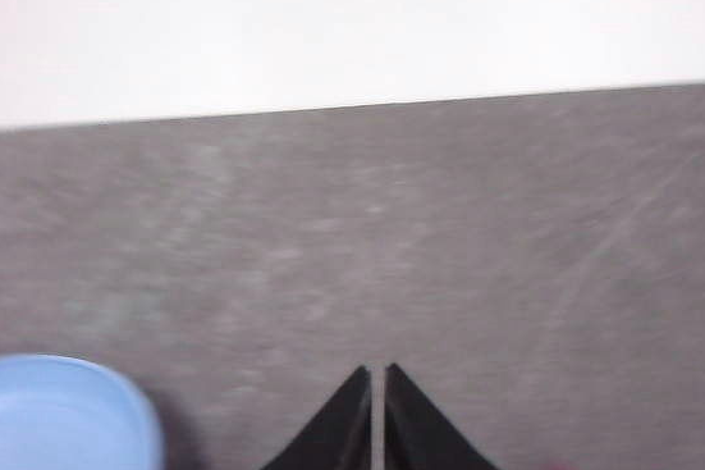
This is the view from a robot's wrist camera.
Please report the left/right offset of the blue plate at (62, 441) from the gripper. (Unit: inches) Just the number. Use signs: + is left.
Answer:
+6
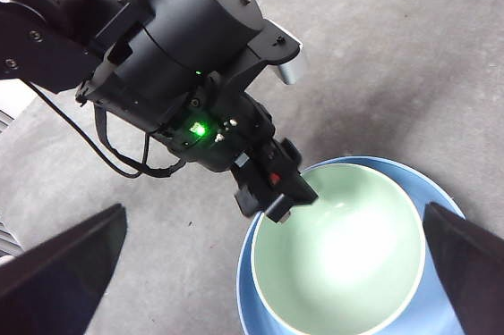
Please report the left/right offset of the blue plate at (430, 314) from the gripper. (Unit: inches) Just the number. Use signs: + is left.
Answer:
-5
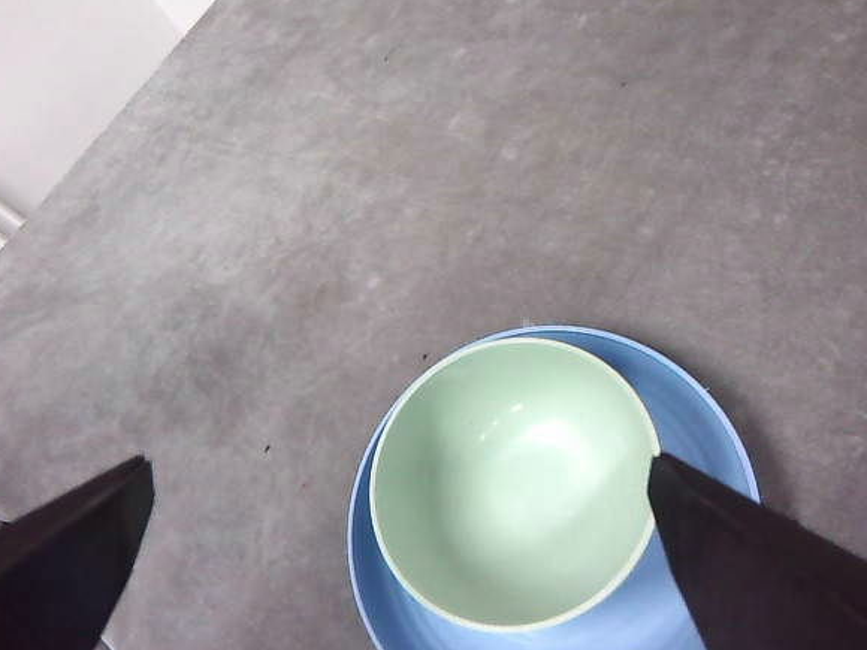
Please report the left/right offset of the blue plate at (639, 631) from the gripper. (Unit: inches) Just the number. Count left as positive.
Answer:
-4
